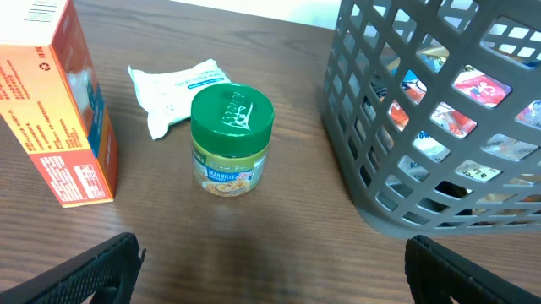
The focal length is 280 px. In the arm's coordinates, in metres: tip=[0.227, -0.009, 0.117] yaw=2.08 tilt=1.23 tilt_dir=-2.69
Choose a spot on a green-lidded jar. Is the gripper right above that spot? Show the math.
Green-lidded jar: at (232, 108)
Where the gripper would land: below the picture
Error right in the picture ~ -0.025 m
Error up in the picture ~ 0.132 m
Picture right, in the arm's axes = (cos(yaw), sin(yaw)) = (cos(2.08), sin(2.08)) = (-0.487, 0.873)
Picture up, in the arm's axes = (-sin(yaw), cos(yaw)) = (-0.873, -0.487)
Move = error right * picture right + error up * picture up = -0.025 * (-0.487, 0.873) + 0.132 * (-0.873, -0.487) = (-0.103, -0.086) m
Target = tip + move = (0.227, -0.009) + (-0.103, -0.086) = (0.124, -0.095) m
Length of the move = sqrt((-0.103)**2 + (-0.086)**2) = 0.134 m
Lined up (within 0.02 m)? 0.134 >= 0.02, so no
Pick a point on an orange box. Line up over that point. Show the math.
Orange box: at (53, 111)
Where the gripper would land: below the picture
Error right in the picture ~ -0.126 m
Error up in the picture ~ 0.085 m
Picture right, in the arm's axes = (cos(yaw), sin(yaw)) = (cos(2.08), sin(2.08)) = (-0.487, 0.873)
Picture up, in the arm's axes = (-sin(yaw), cos(yaw)) = (-0.873, -0.487)
Move = error right * picture right + error up * picture up = -0.126 * (-0.487, 0.873) + 0.085 * (-0.873, -0.487) = (-0.013, -0.151) m
Target = tip + move = (0.227, -0.009) + (-0.013, -0.151) = (0.214, -0.160) m
Length of the move = sqrt((-0.013)**2 + (-0.151)**2) = 0.152 m
Lined up before the move (within 0.02 m)? 0.152 >= 0.02, so no
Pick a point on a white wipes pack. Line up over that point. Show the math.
White wipes pack: at (166, 91)
Where the gripper would land: below the picture
Error right in the picture ~ -0.100 m
Error up in the picture ~ 0.203 m
Picture right, in the arm's axes = (cos(yaw), sin(yaw)) = (cos(2.08), sin(2.08)) = (-0.487, 0.873)
Picture up, in the arm's axes = (-sin(yaw), cos(yaw)) = (-0.873, -0.487)
Move = error right * picture right + error up * picture up = -0.100 * (-0.487, 0.873) + 0.203 * (-0.873, -0.487) = (-0.129, -0.186) m
Target = tip + move = (0.227, -0.009) + (-0.129, -0.186) = (0.098, -0.195) m
Length of the move = sqrt((-0.129)**2 + (-0.186)**2) = 0.226 m
Lined up before the move (within 0.02 m)? 0.226 >= 0.02, so no
